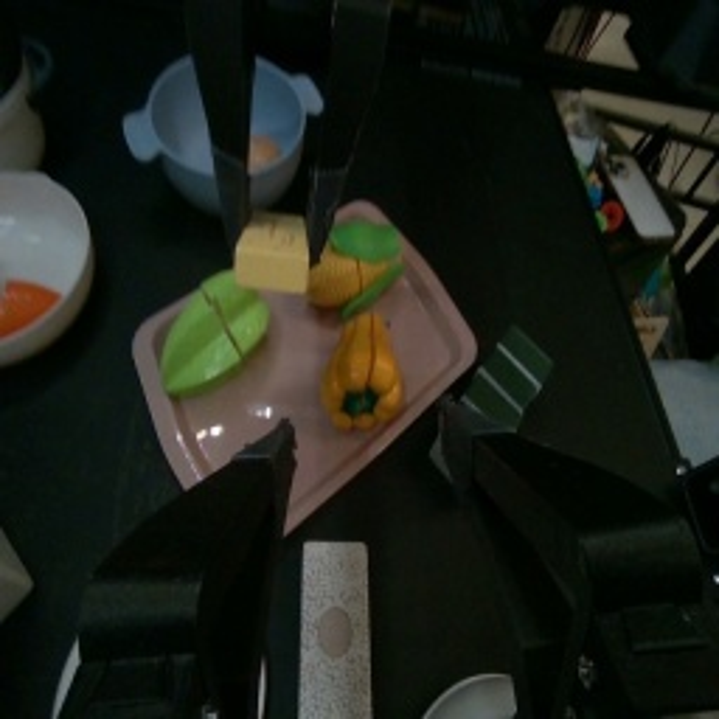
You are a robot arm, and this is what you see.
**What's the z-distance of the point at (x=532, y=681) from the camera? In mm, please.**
98 millimetres

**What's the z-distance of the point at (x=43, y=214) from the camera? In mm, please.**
394 millimetres

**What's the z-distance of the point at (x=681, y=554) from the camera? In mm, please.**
71 millimetres

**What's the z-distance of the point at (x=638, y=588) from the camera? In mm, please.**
71 millimetres

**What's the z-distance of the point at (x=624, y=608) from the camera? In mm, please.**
71 millimetres

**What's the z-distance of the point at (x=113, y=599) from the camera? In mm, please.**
70 millimetres

